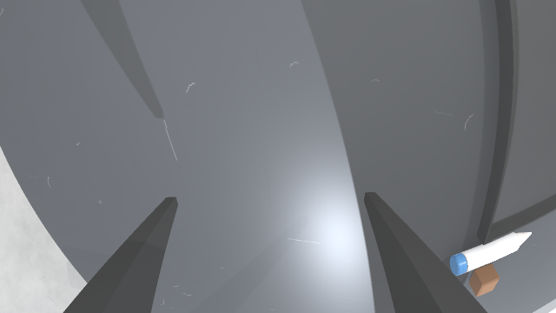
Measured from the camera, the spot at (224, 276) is 182 millimeters away.
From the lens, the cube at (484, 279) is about 175 millimeters away.
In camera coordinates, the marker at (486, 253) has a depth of 159 millimeters.
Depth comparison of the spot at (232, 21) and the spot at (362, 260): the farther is the spot at (362, 260).
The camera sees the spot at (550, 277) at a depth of 227 millimeters.
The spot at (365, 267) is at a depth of 177 millimeters.
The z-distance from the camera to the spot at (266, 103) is 122 millimeters.
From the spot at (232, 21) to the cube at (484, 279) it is 267 millimeters.
